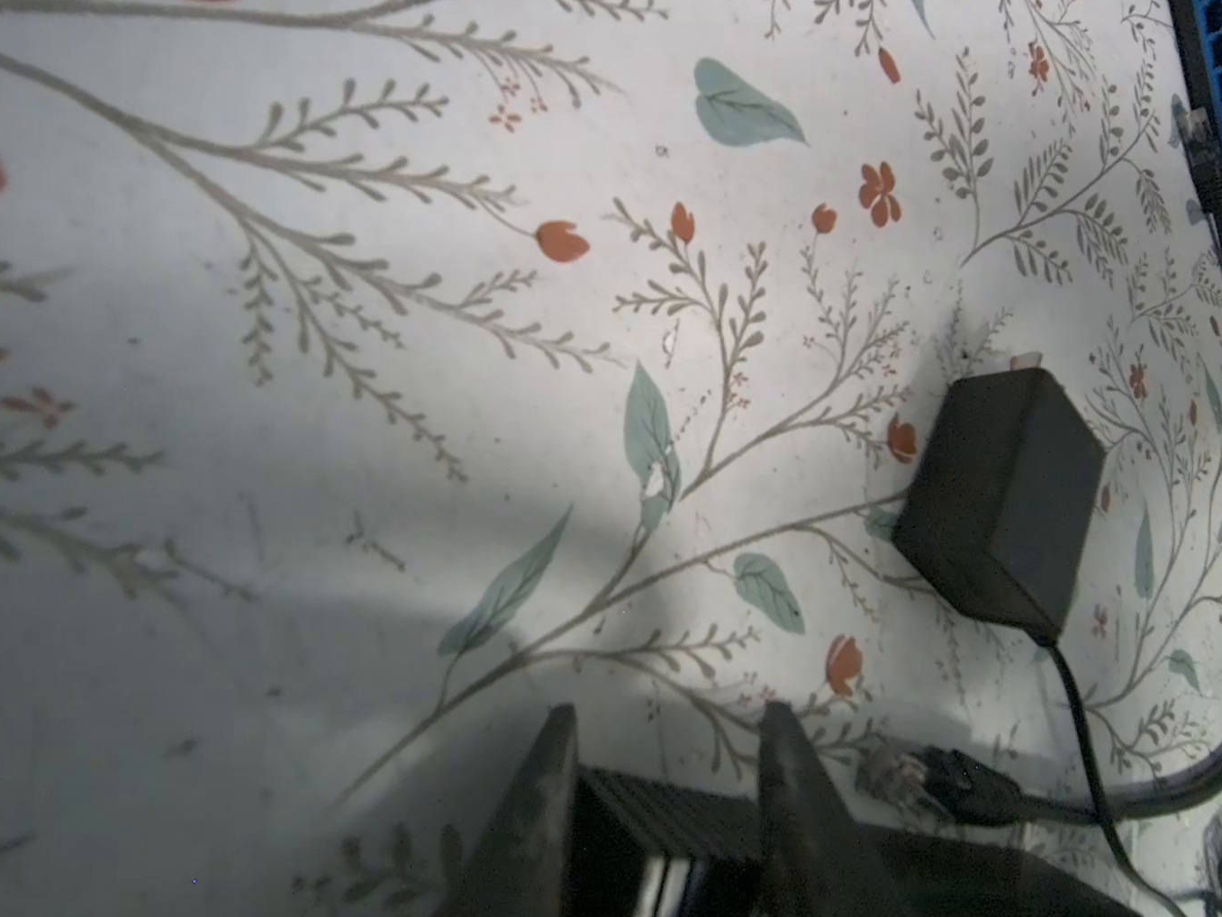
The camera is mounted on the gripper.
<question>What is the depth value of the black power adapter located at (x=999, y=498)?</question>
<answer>about 13.3 cm</answer>
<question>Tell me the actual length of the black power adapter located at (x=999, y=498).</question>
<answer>about 6.0 cm</answer>
